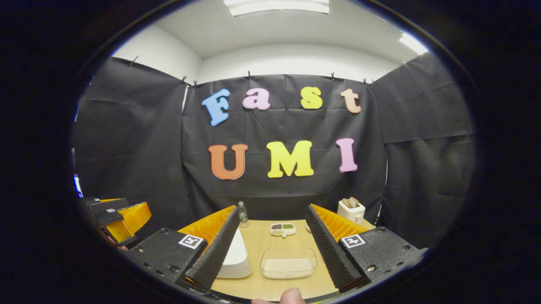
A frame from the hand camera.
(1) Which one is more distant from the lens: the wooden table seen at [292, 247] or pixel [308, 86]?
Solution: Between pixel [308, 86] and the wooden table seen at [292, 247], the one that lies farther from the camera is pixel [308, 86].
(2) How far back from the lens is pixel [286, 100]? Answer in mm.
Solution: The distance from the camera to pixel [286, 100] is 1058 millimeters.
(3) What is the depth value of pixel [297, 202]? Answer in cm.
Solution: In camera coordinates, pixel [297, 202] has a depth of 97.1 centimeters.
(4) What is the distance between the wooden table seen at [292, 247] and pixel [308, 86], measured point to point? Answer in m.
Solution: The wooden table seen at [292, 247] and pixel [308, 86] are 1.398 meters apart.
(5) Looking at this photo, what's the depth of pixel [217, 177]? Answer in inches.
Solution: Pixel [217, 177] lies at roughly 39.3 inches from the camera.
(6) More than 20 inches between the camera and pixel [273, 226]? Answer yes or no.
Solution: yes
